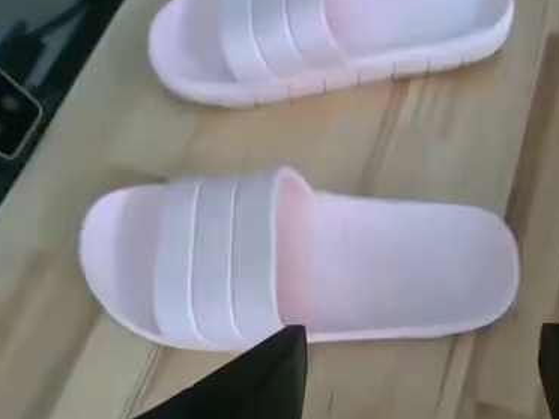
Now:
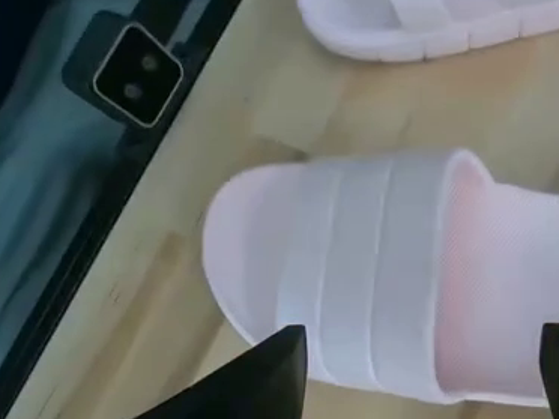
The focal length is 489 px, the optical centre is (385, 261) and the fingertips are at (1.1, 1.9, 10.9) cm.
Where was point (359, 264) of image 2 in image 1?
[219, 255]
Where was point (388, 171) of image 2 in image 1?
[235, 186]
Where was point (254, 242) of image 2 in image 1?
[128, 247]
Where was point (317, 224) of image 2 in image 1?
[184, 227]
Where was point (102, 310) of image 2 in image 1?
out of view
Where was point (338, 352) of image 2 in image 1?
[209, 322]
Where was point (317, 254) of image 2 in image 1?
[185, 253]
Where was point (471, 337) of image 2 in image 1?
[305, 300]
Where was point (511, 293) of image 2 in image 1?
[330, 266]
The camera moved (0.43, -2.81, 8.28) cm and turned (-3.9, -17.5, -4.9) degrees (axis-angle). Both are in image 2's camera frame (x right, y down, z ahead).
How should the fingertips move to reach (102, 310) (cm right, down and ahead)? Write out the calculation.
Match in image 1: out of view, so can't triangulate
Depth by eye ≈ 27.0 cm
Right of the camera = (x - centre x) · depth / focal length = (102 - 385) · 27.0 / 489 = -15.6 cm
Down from the camera = (y - centre y) · depth / focal length = (310 - 261) · 27.0 / 489 = 2.7 cm
From the fingertips = (right, down, depth) - fingertips = (-15.6, 2.7, 27.0) - (1.1, 1.9, 10.9) = (-16.7, 0.8, 16.1) cm
Between the fingers? no
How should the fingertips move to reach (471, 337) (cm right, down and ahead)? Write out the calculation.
Match in image 1: (305, 300)
Lens distortion: small
Without the rotation = (305, 300) rotated by (3.9, 17.5, 4.9) degrees = (454, 266)
Shift in y = 266 - 337 = -71 px
Pixels from centre = 266 - 261 = 5 px
Depth = (focal length · move down - pixels from centre · move ahead) / shift = (489 · (-2.81) - 5 · 8.28) / (-71) = (-1374.09 - 41.4) / (-71) = -1415.49 / (-71) = 19.9 cm
Right of the camera = (x - centre x) · depth / focal length = (471 - 385) · 19.9 / 489 = 3.5 cm
Down from the camera = (y - centre y) · depth / focal length = (337 - 261) · 19.9 / 489 = 3.1 cm
From the fingertips = (right, down, depth) - fingertips = (3.5, 3.1, 19.9) - (1.1, 1.9, 10.9) = (2.4, 1.2, 9.0) cm
Between the fingers? no
